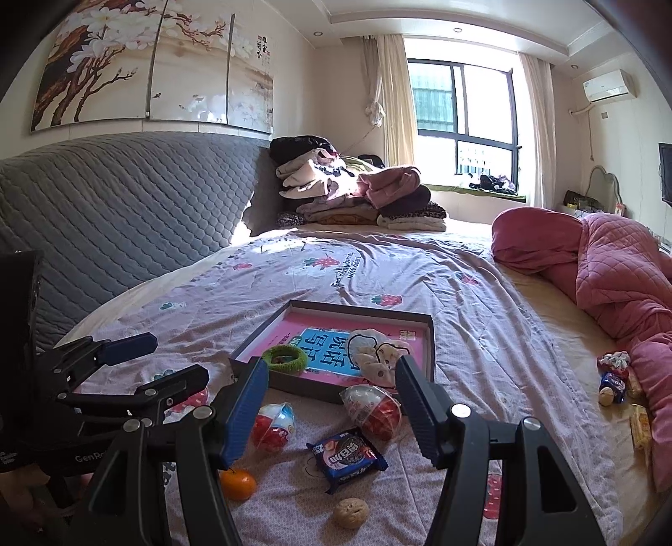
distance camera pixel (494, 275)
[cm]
Close to 66.6 cm.
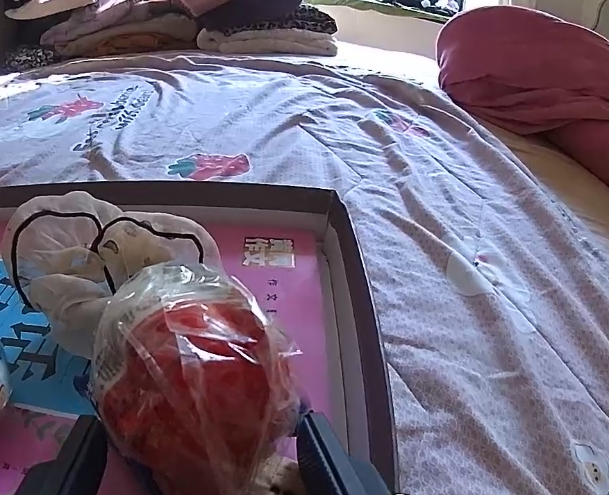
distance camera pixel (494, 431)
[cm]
Close to 16.4 cm.
